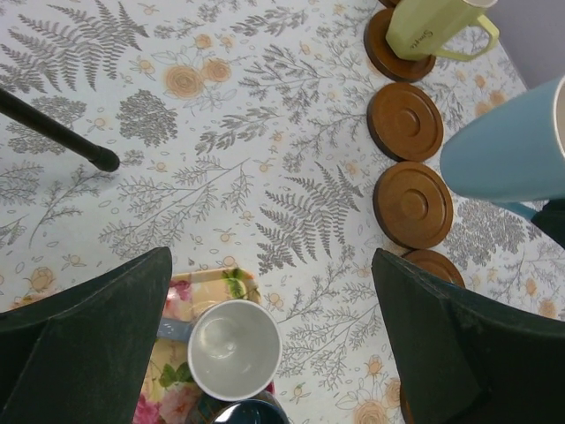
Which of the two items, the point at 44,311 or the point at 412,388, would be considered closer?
the point at 44,311

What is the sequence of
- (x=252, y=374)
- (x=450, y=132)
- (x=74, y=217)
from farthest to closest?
1. (x=450, y=132)
2. (x=74, y=217)
3. (x=252, y=374)

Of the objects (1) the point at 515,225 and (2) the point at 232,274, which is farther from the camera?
(1) the point at 515,225

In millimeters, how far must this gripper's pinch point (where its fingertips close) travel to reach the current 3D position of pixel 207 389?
138

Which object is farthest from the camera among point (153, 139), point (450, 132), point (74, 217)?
point (450, 132)

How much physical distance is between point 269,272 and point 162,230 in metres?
0.115

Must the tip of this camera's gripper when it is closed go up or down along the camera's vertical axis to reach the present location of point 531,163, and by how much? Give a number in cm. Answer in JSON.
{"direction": "up", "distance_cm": 5.2}

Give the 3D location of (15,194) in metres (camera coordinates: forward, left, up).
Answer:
(0.305, 0.232, 0.018)

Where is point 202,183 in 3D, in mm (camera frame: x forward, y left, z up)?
(357, 75, 33)

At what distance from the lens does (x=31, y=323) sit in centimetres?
6.8

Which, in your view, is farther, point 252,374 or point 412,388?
point 252,374

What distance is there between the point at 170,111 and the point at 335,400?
34.4cm

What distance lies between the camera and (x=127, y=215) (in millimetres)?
329

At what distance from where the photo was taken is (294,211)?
38.1cm

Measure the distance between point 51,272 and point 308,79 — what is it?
13.50 inches

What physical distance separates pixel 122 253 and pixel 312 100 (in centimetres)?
27.3

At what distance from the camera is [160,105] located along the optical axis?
1.185 ft

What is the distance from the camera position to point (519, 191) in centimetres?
24.7

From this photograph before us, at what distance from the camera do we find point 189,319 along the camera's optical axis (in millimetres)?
322

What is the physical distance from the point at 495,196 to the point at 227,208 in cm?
24.0

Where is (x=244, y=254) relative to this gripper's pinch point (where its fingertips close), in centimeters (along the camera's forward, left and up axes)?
(20.6, 3.0, -2.3)

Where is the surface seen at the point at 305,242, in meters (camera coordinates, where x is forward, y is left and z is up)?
(0.377, -0.033, -0.030)

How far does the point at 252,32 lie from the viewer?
41.3 centimetres

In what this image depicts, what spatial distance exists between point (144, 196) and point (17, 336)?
11.47 inches

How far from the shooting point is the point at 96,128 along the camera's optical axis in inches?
13.28

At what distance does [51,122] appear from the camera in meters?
0.234

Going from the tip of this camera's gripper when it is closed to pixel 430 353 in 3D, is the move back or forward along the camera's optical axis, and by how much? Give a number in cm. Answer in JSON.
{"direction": "back", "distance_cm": 5.4}
